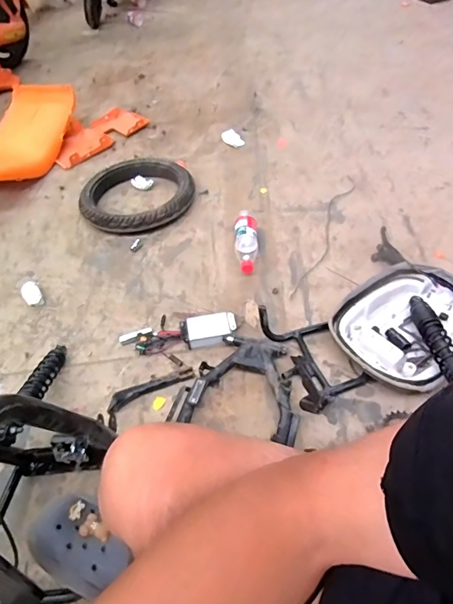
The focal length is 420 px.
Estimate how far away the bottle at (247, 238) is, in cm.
114.5
